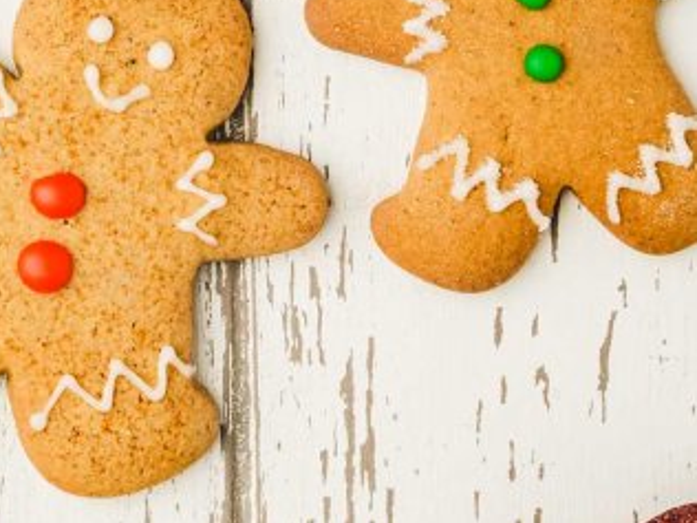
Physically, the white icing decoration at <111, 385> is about 0.030 meters in length.
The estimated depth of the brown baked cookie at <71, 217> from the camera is 0.439 meters.
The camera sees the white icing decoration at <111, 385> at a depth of 0.435 meters.
